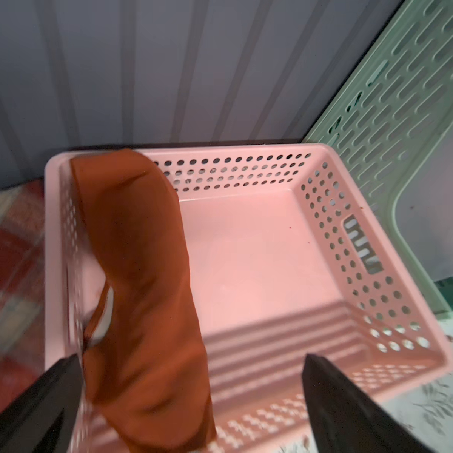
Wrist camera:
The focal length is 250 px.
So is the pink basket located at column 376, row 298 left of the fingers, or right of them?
right

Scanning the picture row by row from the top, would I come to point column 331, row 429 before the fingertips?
no

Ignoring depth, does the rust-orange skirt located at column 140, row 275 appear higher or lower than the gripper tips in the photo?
higher

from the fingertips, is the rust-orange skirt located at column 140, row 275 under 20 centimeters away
yes

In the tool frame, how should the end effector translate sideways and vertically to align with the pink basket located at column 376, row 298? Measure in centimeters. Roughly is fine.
21 centimeters right; 11 centimeters down

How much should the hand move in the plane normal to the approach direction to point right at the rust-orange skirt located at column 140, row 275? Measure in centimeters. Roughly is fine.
4 centimeters left; 5 centimeters down

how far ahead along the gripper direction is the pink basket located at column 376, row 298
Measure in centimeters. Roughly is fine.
15 centimeters

